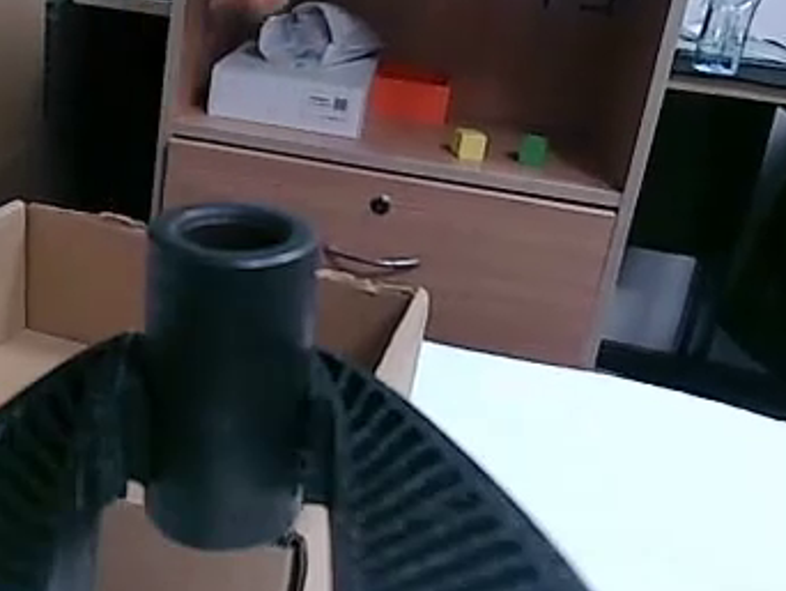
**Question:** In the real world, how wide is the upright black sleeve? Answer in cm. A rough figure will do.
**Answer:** Around 2 centimetres, I'd say.

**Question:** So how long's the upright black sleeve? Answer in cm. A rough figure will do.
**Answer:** around 4 centimetres

